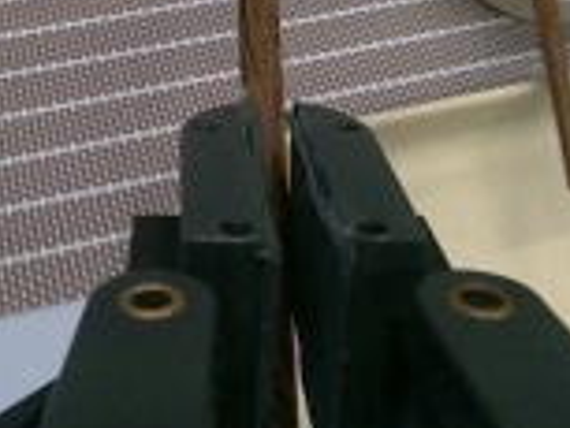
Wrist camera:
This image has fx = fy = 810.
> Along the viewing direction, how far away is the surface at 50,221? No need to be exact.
Roughly 0.18 metres from the viewpoint.
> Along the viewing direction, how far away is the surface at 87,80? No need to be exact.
Roughly 0.20 metres from the viewpoint.
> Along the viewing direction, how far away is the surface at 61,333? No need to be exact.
Roughly 0.17 metres from the viewpoint.
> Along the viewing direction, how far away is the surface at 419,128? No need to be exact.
Roughly 0.19 metres from the viewpoint.
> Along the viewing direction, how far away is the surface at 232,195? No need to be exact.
Roughly 0.08 metres from the viewpoint.
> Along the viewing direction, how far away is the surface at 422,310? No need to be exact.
Roughly 0.07 metres from the viewpoint.
